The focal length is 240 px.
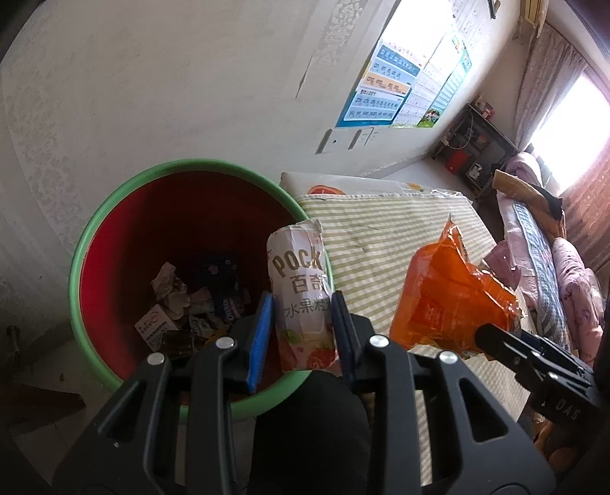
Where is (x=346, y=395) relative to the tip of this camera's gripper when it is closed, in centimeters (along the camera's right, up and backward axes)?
(3.8, -10.0, -3.7)

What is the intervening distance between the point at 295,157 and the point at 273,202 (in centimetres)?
39.9

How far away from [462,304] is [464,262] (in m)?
0.028

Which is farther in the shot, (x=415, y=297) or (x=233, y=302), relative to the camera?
(x=233, y=302)

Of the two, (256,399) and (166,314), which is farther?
(166,314)

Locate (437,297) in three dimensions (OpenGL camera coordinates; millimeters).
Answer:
(87, -38, -131)

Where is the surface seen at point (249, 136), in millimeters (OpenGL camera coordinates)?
(-108, 204, -431)

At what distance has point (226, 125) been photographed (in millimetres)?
370

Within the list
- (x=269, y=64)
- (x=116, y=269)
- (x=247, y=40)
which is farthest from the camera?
(x=269, y=64)

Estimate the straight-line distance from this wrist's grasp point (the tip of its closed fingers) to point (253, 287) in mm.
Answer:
210

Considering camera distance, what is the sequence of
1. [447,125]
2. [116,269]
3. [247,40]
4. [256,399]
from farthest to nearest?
[447,125] → [247,40] → [116,269] → [256,399]

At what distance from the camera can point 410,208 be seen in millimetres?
374

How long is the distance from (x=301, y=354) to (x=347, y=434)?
0.108 m

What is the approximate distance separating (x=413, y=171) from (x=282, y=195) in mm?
1702

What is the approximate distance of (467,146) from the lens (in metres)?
1.866

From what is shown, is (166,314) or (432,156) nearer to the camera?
(166,314)

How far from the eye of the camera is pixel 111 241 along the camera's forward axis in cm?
18.3

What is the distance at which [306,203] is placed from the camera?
0.945 feet

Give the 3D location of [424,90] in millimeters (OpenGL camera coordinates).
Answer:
(540, 660, -784)

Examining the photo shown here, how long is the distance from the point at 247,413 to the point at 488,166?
9.187 ft

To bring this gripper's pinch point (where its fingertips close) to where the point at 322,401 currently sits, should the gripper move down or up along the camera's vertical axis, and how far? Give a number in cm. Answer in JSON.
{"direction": "down", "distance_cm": 9.6}

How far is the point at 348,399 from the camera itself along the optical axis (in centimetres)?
16.4

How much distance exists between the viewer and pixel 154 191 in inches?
8.39

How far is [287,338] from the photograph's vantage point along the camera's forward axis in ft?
0.356

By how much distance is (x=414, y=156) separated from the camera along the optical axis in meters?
1.587

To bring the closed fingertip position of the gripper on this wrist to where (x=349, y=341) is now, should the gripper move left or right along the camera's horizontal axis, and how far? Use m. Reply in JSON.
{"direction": "right", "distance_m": 0.017}

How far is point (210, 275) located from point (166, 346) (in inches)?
4.95
